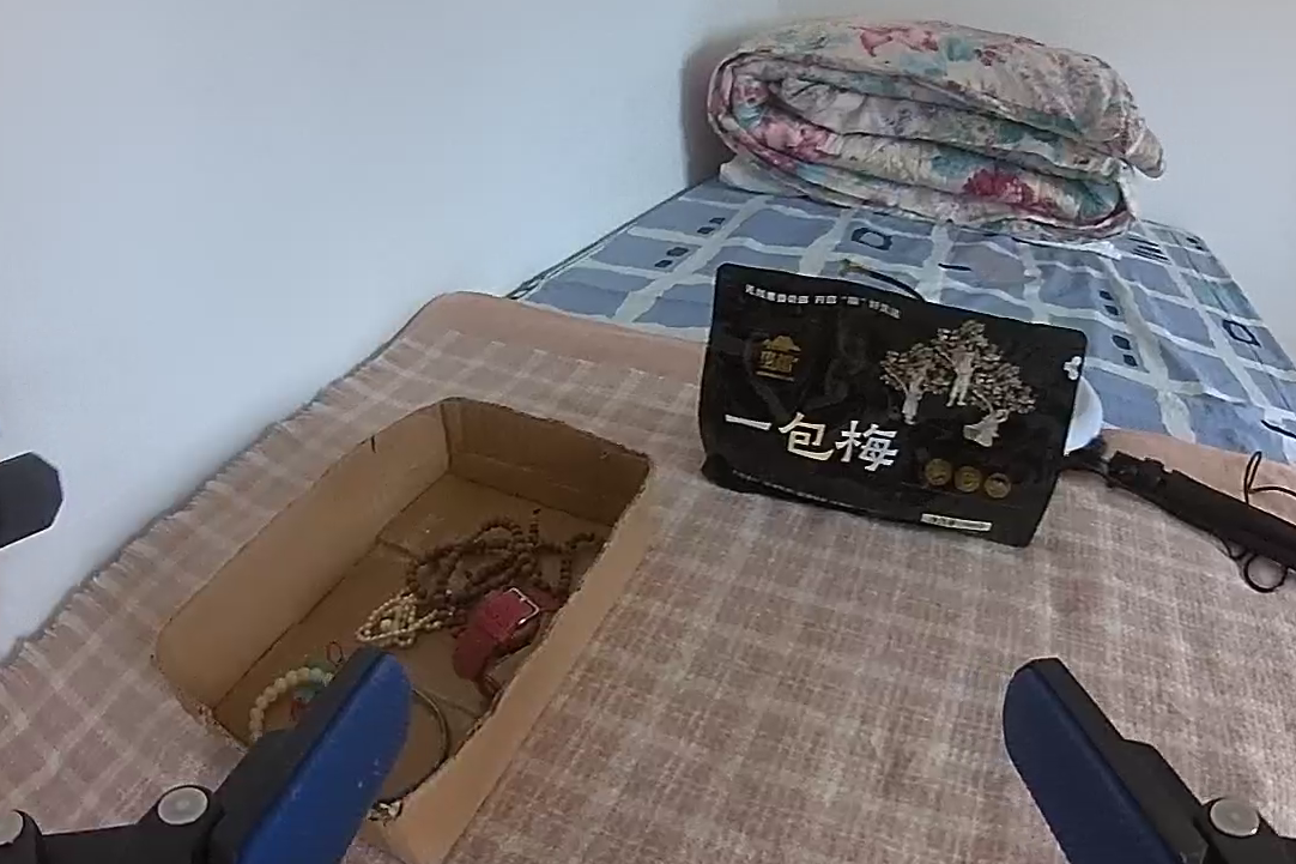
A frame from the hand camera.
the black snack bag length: 9.4 inches
